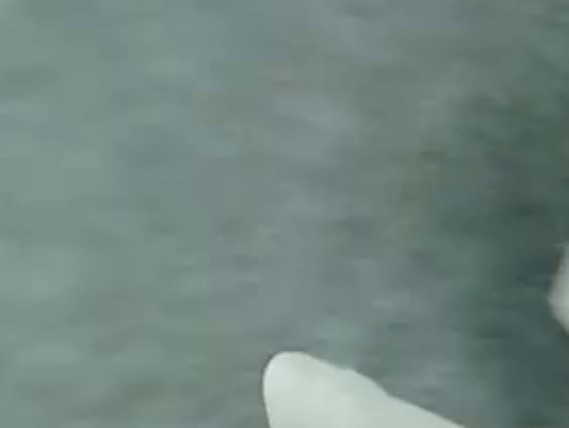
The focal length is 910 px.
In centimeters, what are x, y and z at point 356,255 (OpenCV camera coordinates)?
(2.4, 1.4, 31.1)

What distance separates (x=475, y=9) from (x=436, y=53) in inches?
0.77

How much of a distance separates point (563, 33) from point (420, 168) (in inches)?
2.54

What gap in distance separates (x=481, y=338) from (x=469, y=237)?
34 mm

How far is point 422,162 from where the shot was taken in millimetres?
310

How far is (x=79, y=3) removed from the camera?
38.1 cm

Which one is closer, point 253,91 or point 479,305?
point 479,305

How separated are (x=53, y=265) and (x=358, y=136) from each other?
0.417 ft

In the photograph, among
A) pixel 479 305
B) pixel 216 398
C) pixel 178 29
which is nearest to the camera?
pixel 479 305

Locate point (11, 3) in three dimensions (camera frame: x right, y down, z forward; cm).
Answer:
(-10.9, -8.4, 39.6)

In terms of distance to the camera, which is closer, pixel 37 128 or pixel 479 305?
pixel 479 305

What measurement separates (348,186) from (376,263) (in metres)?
0.03

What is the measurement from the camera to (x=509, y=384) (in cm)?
27.9

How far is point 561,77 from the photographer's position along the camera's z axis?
29.9cm

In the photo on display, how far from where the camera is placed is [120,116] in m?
0.36

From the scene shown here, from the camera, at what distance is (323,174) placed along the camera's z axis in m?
0.32

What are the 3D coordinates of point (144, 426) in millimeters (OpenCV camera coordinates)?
(-50, 75, 324)

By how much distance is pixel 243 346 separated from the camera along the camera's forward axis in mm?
318

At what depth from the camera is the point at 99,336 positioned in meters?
0.34

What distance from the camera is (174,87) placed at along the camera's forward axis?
355 mm

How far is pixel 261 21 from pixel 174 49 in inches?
1.41

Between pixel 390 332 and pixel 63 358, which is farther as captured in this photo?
pixel 63 358

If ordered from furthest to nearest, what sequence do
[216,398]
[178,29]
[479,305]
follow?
[178,29] > [216,398] > [479,305]
